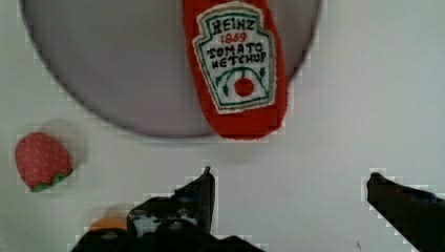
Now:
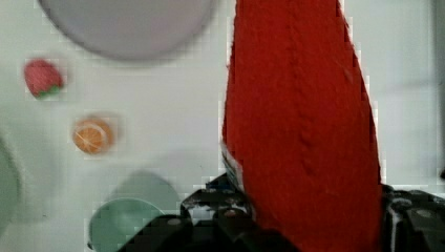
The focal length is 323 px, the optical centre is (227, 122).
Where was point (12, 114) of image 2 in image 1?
out of view
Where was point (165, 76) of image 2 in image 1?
out of view
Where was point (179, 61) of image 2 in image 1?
out of view
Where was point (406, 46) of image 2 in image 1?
out of view
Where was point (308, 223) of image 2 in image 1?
out of view
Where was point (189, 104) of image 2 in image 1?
out of view
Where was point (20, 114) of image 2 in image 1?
out of view
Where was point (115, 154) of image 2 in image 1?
out of view
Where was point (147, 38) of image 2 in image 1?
out of view
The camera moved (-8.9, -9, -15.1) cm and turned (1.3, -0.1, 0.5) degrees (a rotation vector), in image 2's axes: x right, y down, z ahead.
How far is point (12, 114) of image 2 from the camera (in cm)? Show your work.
In image 1: out of view, so can't triangulate
Depth by eye ≈ 44.5 cm
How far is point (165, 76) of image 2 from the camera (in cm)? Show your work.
In image 1: out of view, so can't triangulate
Depth by eye ≈ 45.3 cm
